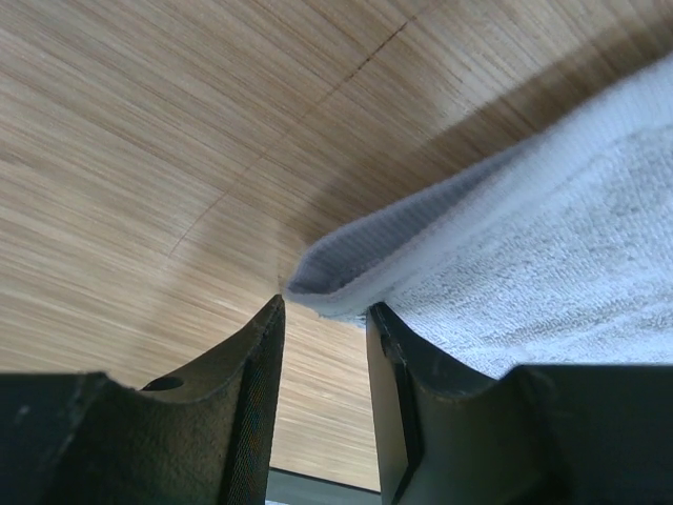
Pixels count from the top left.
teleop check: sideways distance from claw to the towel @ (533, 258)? right: 6.2 centimeters
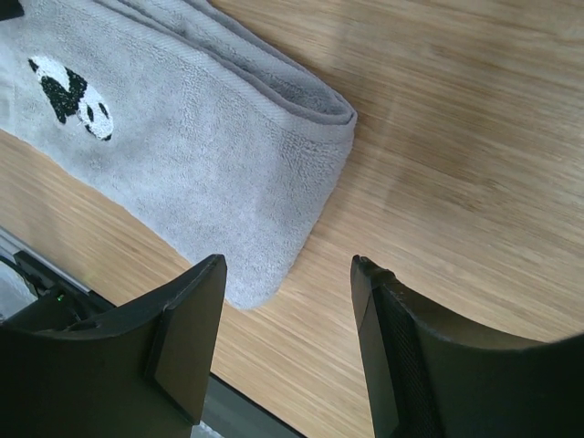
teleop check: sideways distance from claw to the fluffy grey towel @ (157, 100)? left: 6.9 centimeters
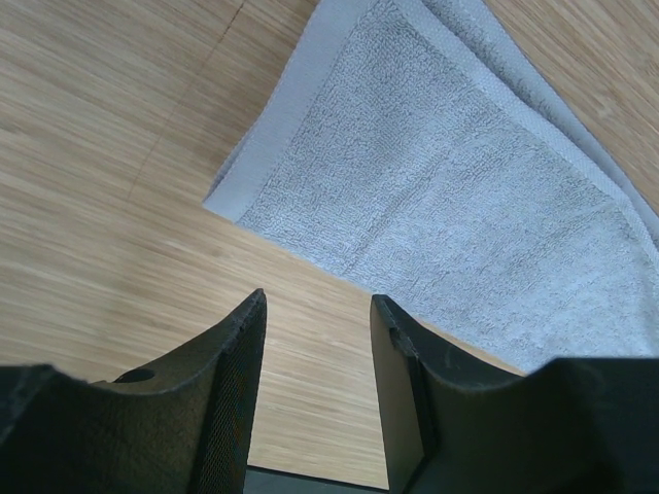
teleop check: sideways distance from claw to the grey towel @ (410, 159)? right: 4.0 centimeters
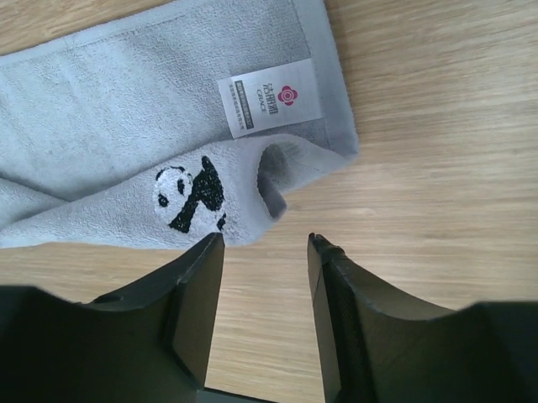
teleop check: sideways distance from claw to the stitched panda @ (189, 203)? left: 4.6 centimeters
